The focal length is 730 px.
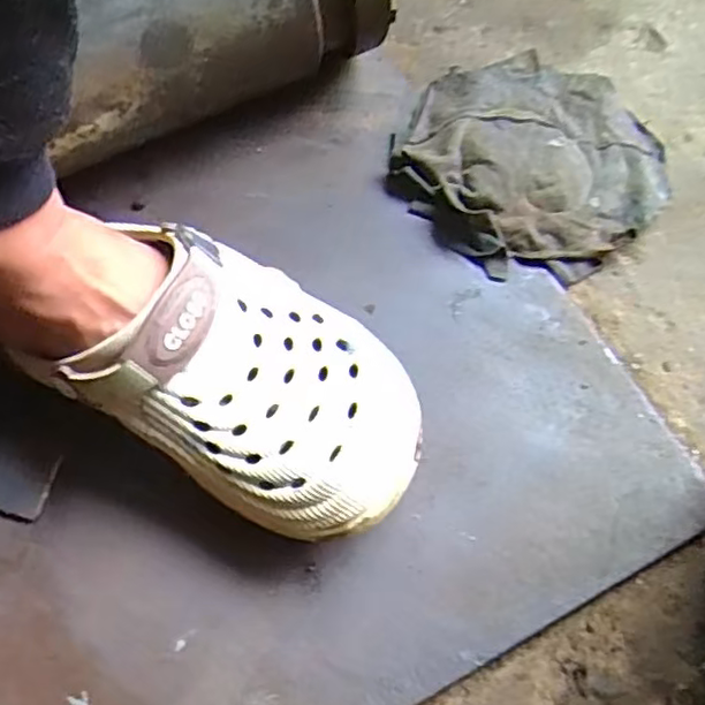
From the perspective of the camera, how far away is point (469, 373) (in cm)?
41.2

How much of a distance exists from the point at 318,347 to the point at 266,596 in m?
0.13

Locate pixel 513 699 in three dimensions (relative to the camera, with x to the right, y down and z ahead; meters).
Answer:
(0.078, 0.168, 0.354)

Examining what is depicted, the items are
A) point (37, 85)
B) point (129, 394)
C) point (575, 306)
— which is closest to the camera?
point (37, 85)

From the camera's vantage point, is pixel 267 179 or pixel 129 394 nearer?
pixel 129 394

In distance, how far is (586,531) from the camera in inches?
14.81

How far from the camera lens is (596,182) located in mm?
453

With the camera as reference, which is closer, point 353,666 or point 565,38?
point 353,666

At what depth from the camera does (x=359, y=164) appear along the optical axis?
0.48 m

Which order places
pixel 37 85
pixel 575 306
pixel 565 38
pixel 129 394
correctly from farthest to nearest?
1. pixel 565 38
2. pixel 575 306
3. pixel 129 394
4. pixel 37 85

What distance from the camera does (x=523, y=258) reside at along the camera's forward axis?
1.443 feet

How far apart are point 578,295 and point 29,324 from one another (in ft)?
0.99

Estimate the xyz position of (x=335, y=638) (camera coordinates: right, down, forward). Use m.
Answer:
(-0.008, 0.140, 0.358)

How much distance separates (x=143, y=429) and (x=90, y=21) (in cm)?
20.6

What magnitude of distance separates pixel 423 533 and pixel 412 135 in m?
0.25

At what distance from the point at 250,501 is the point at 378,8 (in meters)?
0.28

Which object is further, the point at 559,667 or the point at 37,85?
the point at 559,667

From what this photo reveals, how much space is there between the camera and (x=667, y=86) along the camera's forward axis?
499 mm

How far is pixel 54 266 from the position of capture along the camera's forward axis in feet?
1.08

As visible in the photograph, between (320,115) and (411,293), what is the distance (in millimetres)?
145

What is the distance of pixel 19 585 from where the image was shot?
1.247ft

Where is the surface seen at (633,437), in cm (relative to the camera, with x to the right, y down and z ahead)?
(15.2, 4.6, 39.6)

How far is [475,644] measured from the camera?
35.6 centimetres
